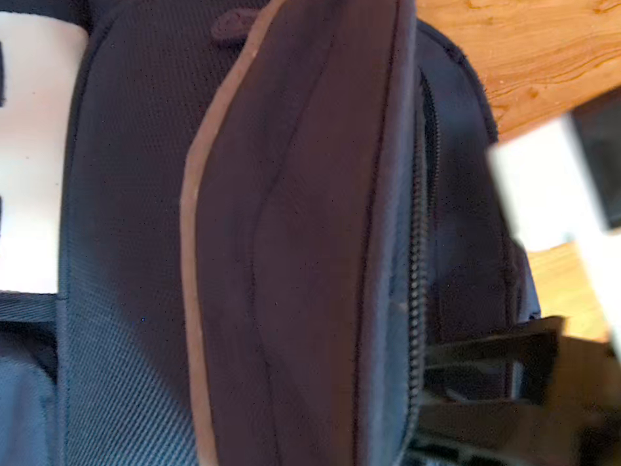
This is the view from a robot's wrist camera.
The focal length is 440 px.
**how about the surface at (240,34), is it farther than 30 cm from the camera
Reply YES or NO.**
NO

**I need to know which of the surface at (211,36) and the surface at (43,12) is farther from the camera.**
the surface at (43,12)

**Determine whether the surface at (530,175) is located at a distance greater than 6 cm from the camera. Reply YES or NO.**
YES

